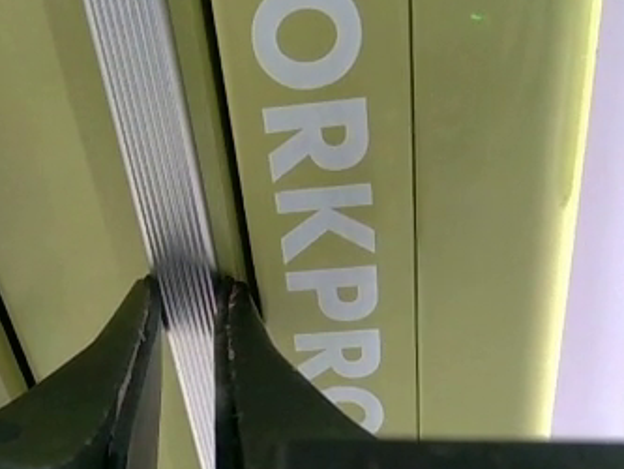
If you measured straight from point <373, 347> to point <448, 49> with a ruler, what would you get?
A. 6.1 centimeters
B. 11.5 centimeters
A
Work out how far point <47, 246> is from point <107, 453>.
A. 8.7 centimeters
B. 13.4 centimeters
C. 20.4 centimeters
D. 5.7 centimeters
A
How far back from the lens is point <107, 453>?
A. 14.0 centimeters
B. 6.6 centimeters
B
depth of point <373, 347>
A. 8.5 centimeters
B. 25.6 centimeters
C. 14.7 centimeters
C
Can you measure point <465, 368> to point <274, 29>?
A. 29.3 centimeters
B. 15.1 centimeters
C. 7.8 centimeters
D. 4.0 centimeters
C
